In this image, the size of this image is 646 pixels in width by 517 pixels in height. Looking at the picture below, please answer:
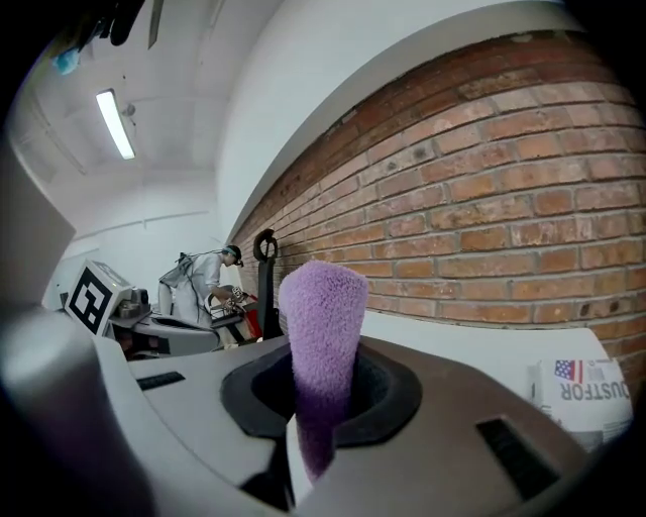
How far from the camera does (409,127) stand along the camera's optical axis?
0.305m

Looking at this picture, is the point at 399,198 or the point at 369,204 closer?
the point at 399,198

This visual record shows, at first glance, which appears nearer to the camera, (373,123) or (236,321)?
(373,123)

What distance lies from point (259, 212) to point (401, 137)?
114.8cm

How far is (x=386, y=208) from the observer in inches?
16.42

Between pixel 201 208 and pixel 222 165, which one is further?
pixel 201 208

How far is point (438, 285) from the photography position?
34.0 centimetres

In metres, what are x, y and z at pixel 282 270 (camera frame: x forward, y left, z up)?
(1.042, 0.292, -0.091)

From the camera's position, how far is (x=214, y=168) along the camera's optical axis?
2573mm

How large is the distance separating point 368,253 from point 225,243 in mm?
2869

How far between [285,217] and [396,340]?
2.670ft

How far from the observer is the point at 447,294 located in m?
0.324

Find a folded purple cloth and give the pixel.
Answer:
[321,332]

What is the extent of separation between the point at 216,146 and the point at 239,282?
2.620 metres

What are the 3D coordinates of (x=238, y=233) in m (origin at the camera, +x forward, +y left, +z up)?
(2.002, 1.214, 0.333)

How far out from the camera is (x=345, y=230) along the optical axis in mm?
549

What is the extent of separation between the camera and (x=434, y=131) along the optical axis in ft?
0.865

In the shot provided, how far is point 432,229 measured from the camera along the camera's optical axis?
333mm
